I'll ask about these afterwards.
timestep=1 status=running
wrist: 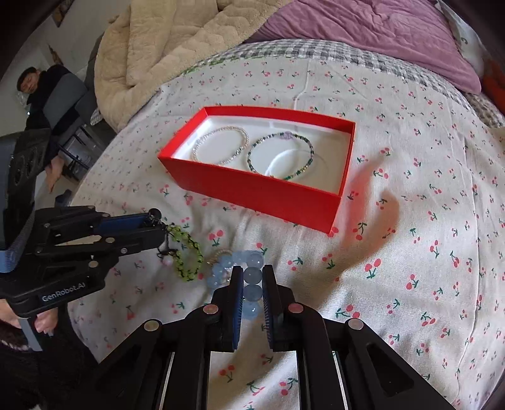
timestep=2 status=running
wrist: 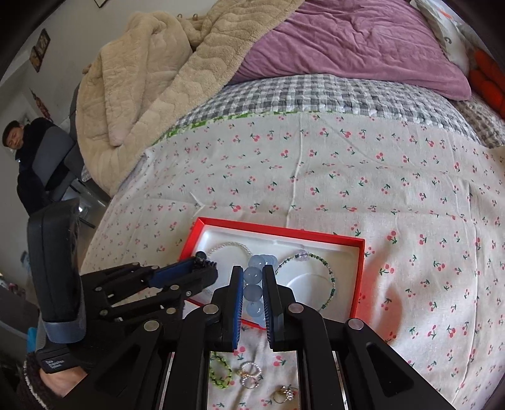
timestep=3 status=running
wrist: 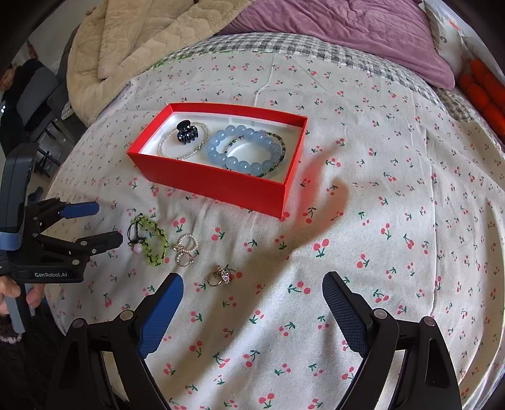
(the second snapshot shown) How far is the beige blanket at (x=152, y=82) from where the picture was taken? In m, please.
Around 0.51 m.
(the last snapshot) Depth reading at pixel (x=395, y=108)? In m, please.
Around 0.23 m.
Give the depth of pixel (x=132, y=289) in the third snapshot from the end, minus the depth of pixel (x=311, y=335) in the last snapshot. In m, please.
0.04 m.
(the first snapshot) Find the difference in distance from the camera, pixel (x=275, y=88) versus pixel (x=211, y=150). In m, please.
Around 0.09 m.
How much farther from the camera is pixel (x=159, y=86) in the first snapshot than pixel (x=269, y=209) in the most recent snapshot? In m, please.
0.23 m.
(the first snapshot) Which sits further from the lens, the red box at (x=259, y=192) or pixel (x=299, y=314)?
The red box at (x=259, y=192).
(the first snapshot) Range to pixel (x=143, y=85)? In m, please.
Around 0.43 m.
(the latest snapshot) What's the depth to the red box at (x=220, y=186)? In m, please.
Around 0.17 m.
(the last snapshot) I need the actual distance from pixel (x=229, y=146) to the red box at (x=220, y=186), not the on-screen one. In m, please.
Around 0.05 m.
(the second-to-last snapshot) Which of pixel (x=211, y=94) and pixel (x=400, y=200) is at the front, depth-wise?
Pixel (x=400, y=200).
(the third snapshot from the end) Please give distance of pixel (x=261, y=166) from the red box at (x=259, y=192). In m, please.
Around 0.03 m.
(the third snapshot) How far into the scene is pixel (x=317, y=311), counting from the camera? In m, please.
Around 0.15 m.
